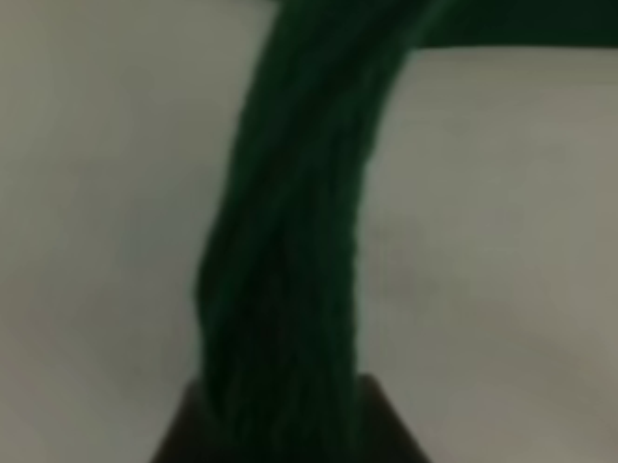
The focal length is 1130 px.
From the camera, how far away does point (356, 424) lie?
108mm

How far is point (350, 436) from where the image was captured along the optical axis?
0.348 feet

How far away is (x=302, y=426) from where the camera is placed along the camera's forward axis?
0.333 ft

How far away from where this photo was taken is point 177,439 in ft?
0.346

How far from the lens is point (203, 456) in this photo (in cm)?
10.2

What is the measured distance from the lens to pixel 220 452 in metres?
0.103

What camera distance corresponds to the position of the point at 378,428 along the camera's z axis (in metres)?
0.108

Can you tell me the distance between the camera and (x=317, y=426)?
103 millimetres
